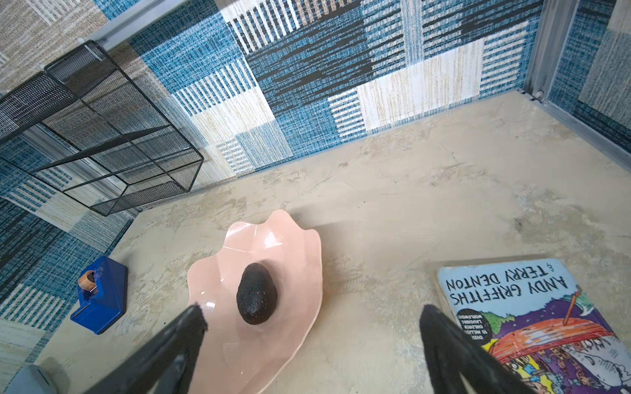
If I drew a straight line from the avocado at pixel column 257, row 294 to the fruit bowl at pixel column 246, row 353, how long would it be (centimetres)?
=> Taking depth into account, the avocado at pixel column 257, row 294 and the fruit bowl at pixel column 246, row 353 are 7 centimetres apart.
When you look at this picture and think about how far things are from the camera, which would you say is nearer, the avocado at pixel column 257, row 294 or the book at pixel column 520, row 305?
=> Checking the avocado at pixel column 257, row 294 against the book at pixel column 520, row 305, the one with less depth is the book.
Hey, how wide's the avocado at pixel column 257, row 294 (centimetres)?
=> The span of the avocado at pixel column 257, row 294 from edge to edge is 6 centimetres.
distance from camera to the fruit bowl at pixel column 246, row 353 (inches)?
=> The camera is separated from the fruit bowl at pixel column 246, row 353 by 12 inches.
